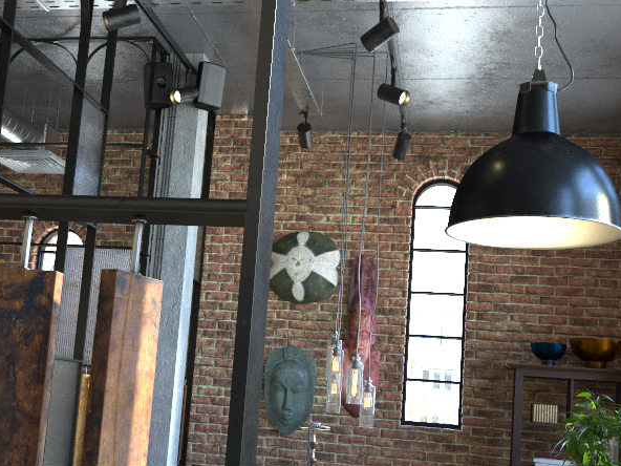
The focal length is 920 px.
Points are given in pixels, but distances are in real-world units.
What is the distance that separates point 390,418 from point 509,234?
353cm

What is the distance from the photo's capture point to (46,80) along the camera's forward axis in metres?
6.15

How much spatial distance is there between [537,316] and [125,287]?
19.8 ft

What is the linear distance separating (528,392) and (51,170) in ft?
12.3

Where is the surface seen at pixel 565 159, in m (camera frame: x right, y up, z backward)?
(0.73, 0.21, -2.72)

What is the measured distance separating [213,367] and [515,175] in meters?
3.99

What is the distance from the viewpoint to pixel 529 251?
652 centimetres

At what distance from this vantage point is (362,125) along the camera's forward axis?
6.74 metres

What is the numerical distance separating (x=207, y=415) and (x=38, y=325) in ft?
18.8

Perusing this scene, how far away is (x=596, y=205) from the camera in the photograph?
106 inches

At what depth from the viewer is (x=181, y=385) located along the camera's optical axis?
5.31 m

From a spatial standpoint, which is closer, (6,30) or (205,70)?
(6,30)

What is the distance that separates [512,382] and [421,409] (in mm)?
656

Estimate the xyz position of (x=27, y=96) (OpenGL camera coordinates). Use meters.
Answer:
(-2.02, 0.98, -6.50)

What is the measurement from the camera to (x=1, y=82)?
141 inches

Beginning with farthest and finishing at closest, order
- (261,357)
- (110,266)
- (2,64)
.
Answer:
1. (110,266)
2. (2,64)
3. (261,357)

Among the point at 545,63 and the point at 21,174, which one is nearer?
the point at 545,63

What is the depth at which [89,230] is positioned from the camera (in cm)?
453

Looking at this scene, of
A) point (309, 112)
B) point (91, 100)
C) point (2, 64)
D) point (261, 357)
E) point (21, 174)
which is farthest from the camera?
point (21, 174)

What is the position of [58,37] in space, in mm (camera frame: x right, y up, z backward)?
(-1490, 1153, -5387)

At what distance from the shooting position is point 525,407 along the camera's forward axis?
631cm

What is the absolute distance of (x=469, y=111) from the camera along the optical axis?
20.7ft

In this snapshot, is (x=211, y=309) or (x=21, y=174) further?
(x=21, y=174)
